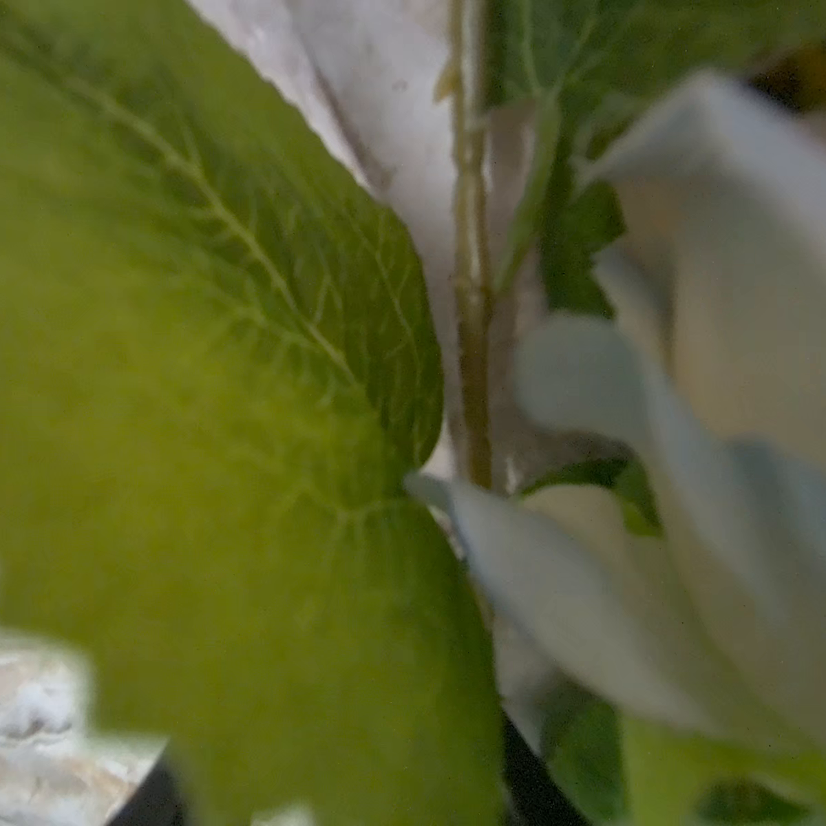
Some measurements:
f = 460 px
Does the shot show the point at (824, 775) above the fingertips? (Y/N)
N
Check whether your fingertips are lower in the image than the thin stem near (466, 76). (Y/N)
Y
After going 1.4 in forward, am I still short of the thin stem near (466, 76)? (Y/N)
N
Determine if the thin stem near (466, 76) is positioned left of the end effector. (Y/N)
N
